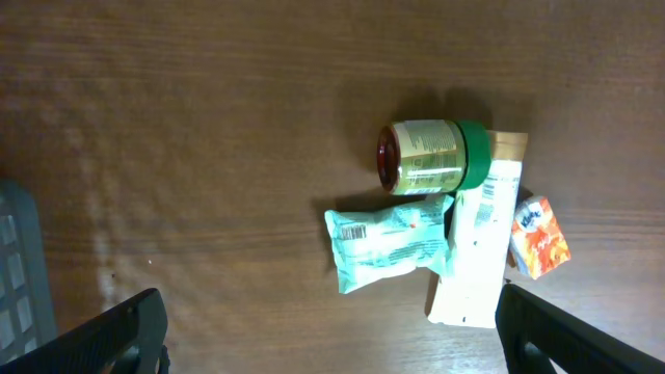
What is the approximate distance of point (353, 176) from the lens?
344mm

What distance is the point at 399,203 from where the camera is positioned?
0.351m

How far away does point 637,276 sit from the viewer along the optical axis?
40.1 cm

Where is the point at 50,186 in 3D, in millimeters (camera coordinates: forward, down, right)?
(308, -1, -262)

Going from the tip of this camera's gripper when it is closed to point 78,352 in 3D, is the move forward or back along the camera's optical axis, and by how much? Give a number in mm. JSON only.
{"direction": "back", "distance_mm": 31}

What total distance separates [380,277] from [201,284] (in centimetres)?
17.9

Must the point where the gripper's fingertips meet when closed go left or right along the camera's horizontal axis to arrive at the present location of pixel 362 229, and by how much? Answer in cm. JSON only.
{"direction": "right", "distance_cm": 2.7}

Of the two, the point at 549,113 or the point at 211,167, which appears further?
the point at 549,113

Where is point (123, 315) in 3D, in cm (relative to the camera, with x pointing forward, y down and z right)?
(7.7, 2.9, -4.8)

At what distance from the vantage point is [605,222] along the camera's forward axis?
0.386m

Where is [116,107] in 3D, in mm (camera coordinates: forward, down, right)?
(308, -74, -200)

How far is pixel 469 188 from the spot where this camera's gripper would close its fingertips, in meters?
0.241

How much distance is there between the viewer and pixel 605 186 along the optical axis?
381mm

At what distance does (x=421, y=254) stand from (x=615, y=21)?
329mm

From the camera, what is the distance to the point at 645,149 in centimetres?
38.1

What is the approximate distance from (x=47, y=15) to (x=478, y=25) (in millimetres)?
401

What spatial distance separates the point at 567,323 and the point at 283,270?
0.297 m

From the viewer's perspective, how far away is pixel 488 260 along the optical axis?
334 millimetres

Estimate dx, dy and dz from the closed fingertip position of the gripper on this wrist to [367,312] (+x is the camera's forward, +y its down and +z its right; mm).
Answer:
(268, 100, 37)

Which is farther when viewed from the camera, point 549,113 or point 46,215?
point 549,113

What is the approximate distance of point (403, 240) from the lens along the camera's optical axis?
322mm

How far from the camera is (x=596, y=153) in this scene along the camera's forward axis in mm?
374

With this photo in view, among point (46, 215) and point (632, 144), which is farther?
point (632, 144)

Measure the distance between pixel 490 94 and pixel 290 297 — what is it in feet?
0.979

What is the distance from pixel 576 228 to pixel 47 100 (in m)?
0.556
